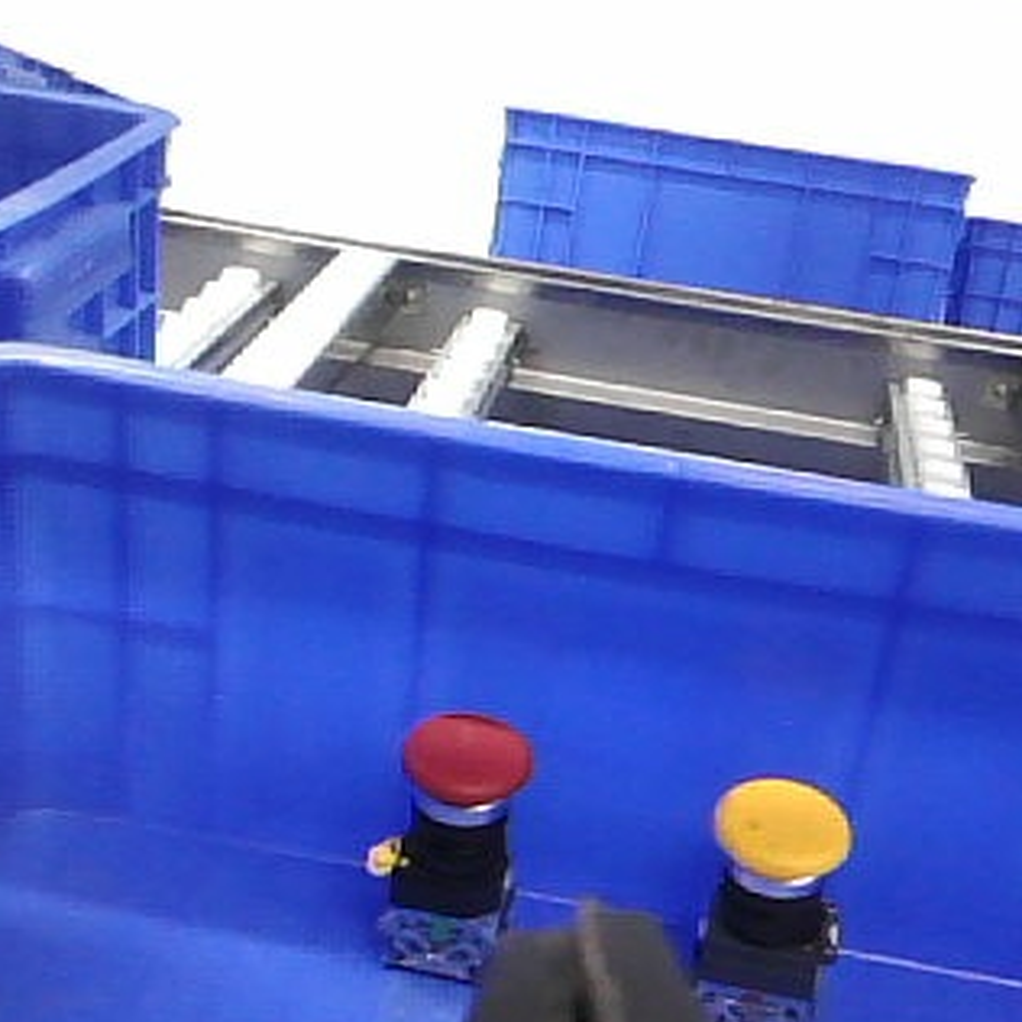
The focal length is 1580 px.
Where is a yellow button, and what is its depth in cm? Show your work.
Location: (787, 829)
Opposite edges: (716, 831), (852, 831)
Apparent size = 852 - 716 = 136 px
Physical size ≈ 3.7 cm
Distance from the camera = focal length · physical size / apparent size = 1580 · 3.7 / 136 = 43.0 cm
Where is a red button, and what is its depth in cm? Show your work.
Location: (470, 758)
Opposite edges: (405, 760), (532, 760)
Apparent size = 532 - 405 = 127 px
Physical size ≈ 3.5 cm
Distance from the camera = focal length · physical size / apparent size = 1580 · 3.5 / 127 = 43.5 cm
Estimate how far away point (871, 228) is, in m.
1.185
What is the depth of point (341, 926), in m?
0.474
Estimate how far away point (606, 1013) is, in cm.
9.8
